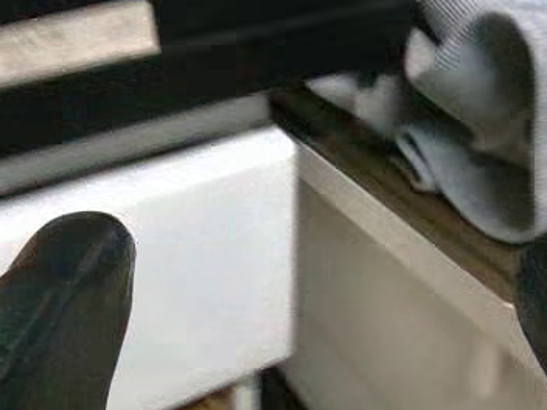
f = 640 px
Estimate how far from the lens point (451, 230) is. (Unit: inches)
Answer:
From where the picture was taken, point (451, 230) is about 10.9 inches away.
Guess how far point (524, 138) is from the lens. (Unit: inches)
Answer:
From the lens, point (524, 138) is about 9.9 inches away.
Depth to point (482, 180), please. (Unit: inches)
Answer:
Seen from the camera, point (482, 180) lies at a depth of 10.9 inches.
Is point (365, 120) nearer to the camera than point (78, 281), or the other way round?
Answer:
The nearer to the camera, of point (78, 281) and point (365, 120), is point (78, 281).
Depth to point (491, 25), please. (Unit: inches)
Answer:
The distance between the lens and point (491, 25) is 9.2 inches.
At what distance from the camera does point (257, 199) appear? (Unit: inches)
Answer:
The distance between the camera and point (257, 199) comes out to 12.3 inches.
